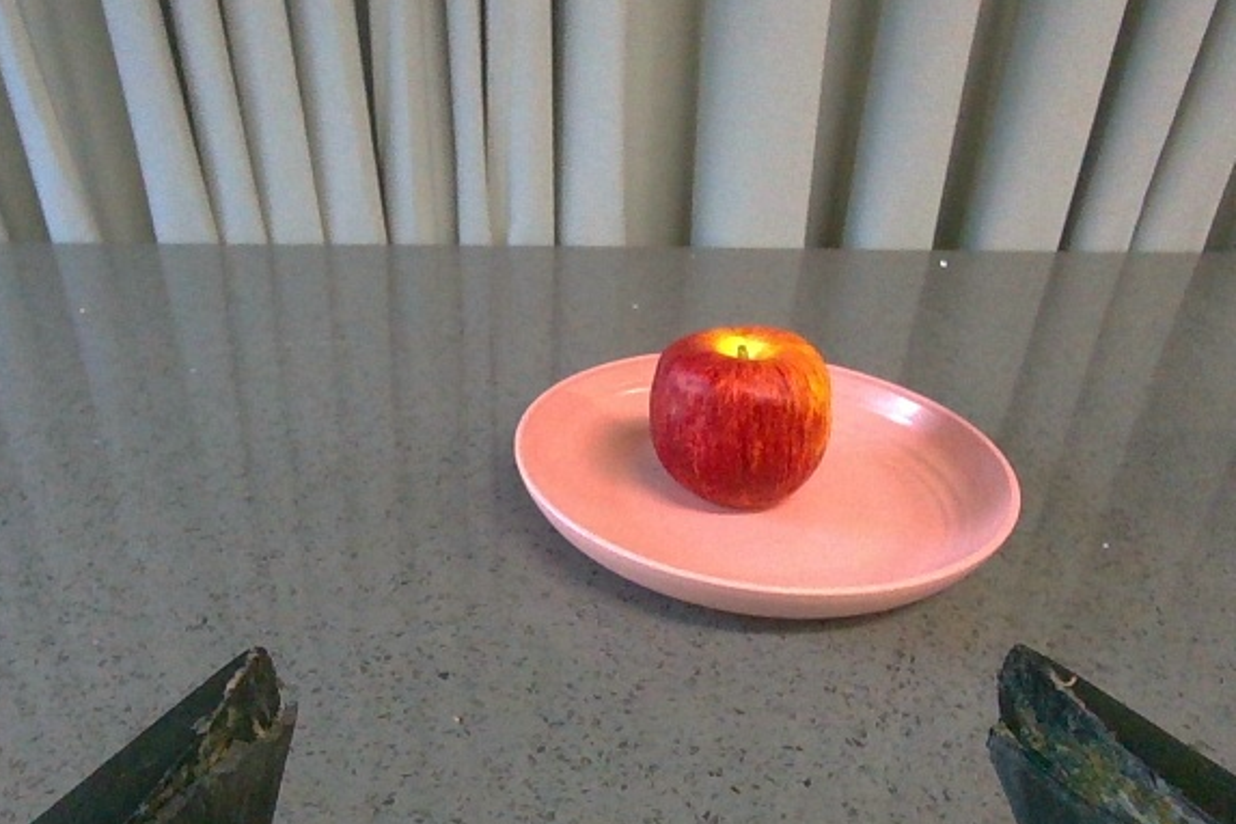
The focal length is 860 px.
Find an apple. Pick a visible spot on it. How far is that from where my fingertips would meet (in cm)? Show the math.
Where the fingertips would meet: at (620, 660), depth: about 10.2 cm
Apple: at (740, 415), depth: about 31.0 cm
Ahead = object depth - fingertip depth = 31.0 - 10.2 = 20.8 cm
Right of the fingertips: about 6.2 cm
Down from the fingertips: about -4.4 cm
Total distance = sqrt(ahead^2 + right^2 + down^2) = sqrt(20.8^2 + 6.2^2 + (-4.4)^2) = 22.1 cm
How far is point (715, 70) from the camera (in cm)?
65.7
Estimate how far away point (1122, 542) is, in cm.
34.2
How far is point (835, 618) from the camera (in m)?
0.296
